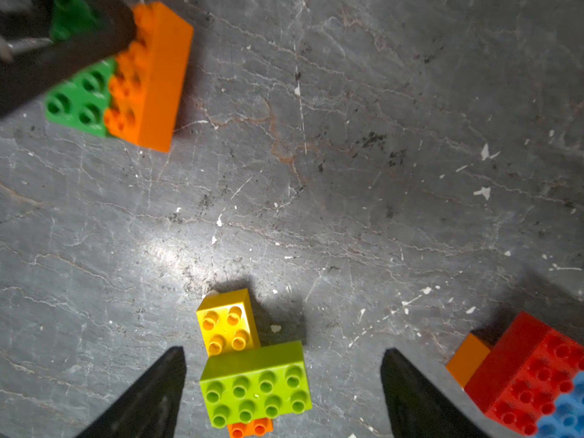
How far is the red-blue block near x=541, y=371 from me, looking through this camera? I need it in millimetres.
Roughly 147 mm from the viewpoint.
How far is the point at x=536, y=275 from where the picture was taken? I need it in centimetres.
It's about 17.9 cm away.
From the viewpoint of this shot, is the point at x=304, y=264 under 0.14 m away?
no
